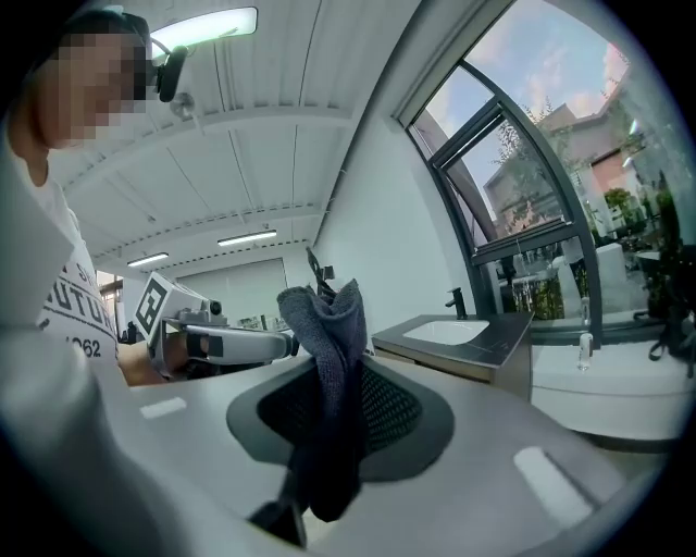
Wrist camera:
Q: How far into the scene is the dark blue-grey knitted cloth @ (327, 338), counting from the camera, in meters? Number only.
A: 0.091
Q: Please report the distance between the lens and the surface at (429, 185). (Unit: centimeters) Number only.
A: 113.8
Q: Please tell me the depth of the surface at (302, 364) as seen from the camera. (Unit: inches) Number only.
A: 3.3
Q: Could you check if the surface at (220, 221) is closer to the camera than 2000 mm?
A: No
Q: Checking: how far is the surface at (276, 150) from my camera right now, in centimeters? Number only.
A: 167.8
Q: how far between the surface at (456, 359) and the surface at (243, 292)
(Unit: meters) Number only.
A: 4.932
